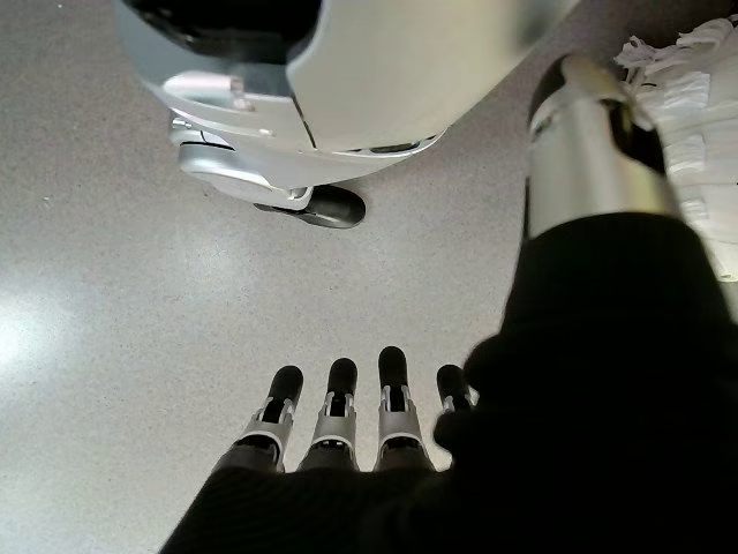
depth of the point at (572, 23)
approximately 597mm
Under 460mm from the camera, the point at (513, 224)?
no
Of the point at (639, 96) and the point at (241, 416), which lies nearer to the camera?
the point at (639, 96)
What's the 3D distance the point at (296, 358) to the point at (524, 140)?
approximately 550mm
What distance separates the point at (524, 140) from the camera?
approximately 611mm
